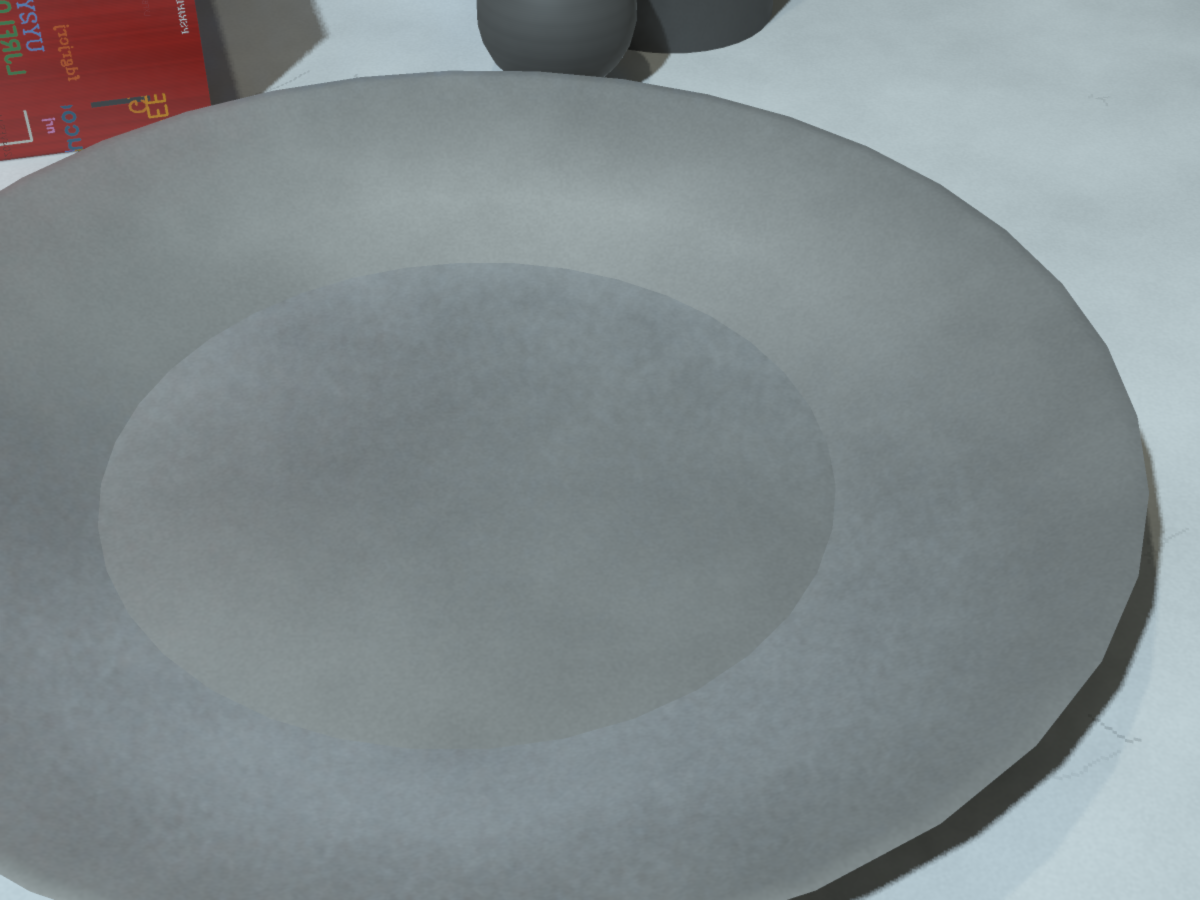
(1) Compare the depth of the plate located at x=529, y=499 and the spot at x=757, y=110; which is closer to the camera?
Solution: Pretty sure it's the plate located at x=529, y=499.
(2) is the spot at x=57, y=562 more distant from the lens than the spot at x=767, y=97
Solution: no
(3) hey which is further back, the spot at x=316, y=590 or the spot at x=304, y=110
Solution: The spot at x=304, y=110, I'd say.
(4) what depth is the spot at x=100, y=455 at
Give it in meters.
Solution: Maybe 0.29 metres.
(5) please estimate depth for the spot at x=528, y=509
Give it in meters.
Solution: About 0.28 metres from the camera.
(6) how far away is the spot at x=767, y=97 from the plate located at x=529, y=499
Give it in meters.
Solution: Approximately 0.17 metres.
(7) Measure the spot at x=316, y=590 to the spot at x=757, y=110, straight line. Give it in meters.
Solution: Close to 0.15 metres.
